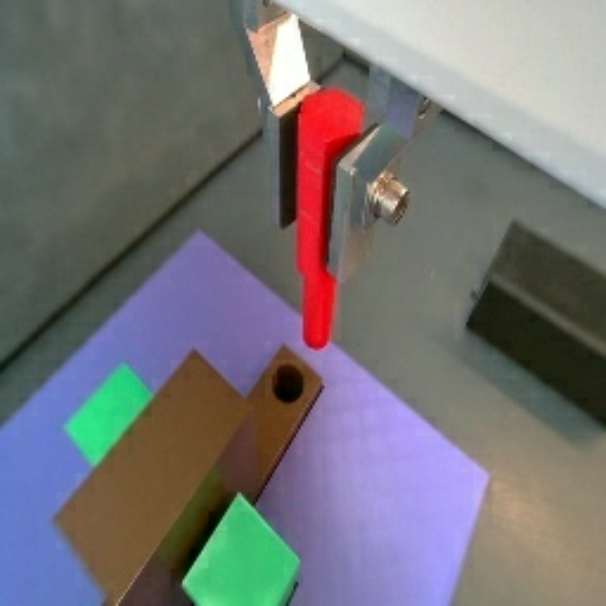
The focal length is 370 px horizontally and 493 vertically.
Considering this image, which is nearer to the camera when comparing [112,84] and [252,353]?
[252,353]

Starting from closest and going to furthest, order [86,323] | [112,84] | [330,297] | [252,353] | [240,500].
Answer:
[240,500]
[330,297]
[252,353]
[86,323]
[112,84]

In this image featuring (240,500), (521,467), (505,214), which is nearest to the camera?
(240,500)

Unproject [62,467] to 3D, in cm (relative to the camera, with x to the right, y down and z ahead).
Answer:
(-12.4, 6.5, 19.6)

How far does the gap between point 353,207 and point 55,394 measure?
0.651ft

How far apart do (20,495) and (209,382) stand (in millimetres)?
132

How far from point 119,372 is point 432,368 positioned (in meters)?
0.234

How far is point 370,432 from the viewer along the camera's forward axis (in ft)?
0.707

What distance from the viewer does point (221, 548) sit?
13.3 cm

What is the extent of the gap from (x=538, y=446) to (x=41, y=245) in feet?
1.319

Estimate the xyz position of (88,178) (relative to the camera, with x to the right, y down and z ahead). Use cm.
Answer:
(-17.7, -8.1, 31.4)

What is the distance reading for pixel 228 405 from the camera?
0.132 meters

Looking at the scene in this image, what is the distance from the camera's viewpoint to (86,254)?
31.3 cm

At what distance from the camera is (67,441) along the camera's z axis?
0.203 m

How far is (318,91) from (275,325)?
0.137 m

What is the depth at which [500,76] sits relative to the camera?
6.1 cm

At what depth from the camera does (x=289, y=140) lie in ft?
0.424

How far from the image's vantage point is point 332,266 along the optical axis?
0.434 feet

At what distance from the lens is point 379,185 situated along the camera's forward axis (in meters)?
0.105

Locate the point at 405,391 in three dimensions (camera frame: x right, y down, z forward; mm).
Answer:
(86, 51, 290)

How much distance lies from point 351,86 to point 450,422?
14.43 inches

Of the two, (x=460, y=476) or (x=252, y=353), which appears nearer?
(x=460, y=476)

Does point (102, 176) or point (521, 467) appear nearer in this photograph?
point (521, 467)
